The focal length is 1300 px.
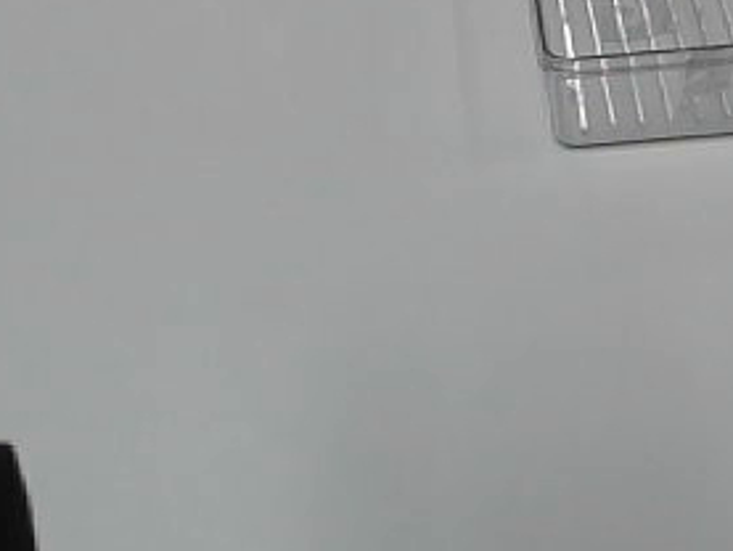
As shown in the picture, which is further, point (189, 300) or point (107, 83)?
point (107, 83)

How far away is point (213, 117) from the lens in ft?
1.646

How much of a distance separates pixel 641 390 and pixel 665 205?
7.8cm

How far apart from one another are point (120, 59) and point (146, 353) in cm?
14.1

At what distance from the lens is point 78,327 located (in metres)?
0.450

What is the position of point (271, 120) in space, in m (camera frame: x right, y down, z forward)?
(-0.036, -0.058, 0.498)

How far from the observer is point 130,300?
455 millimetres

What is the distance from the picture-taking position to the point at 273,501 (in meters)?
0.403

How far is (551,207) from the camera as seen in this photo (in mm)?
459

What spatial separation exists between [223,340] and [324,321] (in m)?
0.033

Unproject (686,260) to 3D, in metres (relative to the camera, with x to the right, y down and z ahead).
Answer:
(0.110, -0.005, 0.440)

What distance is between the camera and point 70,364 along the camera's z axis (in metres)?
0.442

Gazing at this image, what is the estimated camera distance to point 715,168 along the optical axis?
0.463 m

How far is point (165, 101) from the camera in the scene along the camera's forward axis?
0.509 metres

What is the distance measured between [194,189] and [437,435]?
0.136 meters

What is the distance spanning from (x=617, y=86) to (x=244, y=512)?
19.2 centimetres

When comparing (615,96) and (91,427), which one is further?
(615,96)

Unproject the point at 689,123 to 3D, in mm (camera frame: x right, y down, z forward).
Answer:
(118, -56, 469)

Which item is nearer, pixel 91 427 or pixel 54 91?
pixel 91 427

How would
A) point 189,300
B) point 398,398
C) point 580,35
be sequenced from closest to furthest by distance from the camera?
point 398,398 → point 189,300 → point 580,35

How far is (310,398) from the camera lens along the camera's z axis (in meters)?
0.423

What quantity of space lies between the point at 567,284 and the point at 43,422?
0.562 ft

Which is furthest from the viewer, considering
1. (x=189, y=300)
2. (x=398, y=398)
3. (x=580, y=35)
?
(x=580, y=35)
